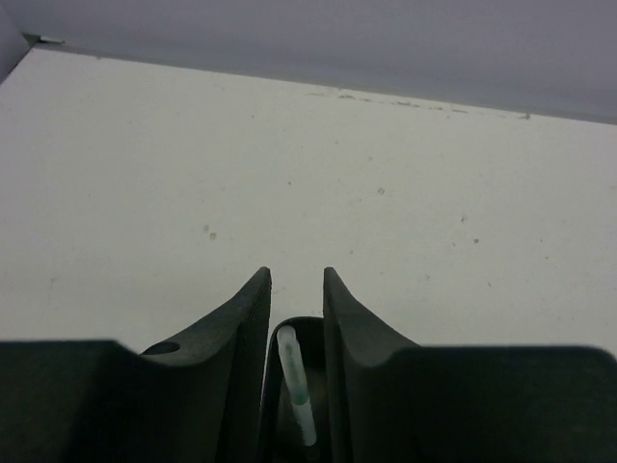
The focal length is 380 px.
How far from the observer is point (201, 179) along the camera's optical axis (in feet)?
1.30

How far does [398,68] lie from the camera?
493mm

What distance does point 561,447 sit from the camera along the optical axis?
0.096ft

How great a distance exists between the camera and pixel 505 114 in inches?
18.95

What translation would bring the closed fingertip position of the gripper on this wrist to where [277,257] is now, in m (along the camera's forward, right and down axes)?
(0.207, -0.027, -0.003)

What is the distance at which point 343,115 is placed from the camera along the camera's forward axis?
0.46m

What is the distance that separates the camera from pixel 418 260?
0.36 metres

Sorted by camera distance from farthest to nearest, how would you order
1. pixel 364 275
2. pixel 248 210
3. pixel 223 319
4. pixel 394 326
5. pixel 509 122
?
pixel 509 122 → pixel 248 210 → pixel 364 275 → pixel 394 326 → pixel 223 319

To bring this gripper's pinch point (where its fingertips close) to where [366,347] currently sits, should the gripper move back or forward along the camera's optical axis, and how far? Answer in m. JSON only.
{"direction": "back", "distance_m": 0.067}

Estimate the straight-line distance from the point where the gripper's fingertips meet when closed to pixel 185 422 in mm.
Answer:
95

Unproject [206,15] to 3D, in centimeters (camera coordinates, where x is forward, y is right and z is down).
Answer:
(46.6, -13.5, -27.3)

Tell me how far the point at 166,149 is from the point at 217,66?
0.575 ft

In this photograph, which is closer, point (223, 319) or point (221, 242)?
point (223, 319)

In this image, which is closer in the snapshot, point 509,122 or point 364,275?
point 364,275

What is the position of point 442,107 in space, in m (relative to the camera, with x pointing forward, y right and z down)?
(0.481, 0.165, -0.163)

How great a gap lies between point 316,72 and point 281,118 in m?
0.11

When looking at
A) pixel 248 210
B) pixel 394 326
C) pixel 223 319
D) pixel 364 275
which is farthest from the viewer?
pixel 248 210

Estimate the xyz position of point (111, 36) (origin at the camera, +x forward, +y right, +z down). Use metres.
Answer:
(0.505, -0.276, -0.269)

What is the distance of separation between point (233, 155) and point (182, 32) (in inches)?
8.23

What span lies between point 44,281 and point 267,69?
37.1cm

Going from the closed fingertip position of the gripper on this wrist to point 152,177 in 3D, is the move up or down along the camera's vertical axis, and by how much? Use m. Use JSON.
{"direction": "up", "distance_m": 0.085}

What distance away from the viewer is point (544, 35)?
43.5cm

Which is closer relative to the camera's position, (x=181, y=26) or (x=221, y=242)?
(x=221, y=242)

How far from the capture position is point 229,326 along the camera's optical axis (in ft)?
0.31

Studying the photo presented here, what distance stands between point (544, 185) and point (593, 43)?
0.18m

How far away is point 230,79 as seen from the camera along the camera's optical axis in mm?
484

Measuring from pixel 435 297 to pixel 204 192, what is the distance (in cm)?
25.0
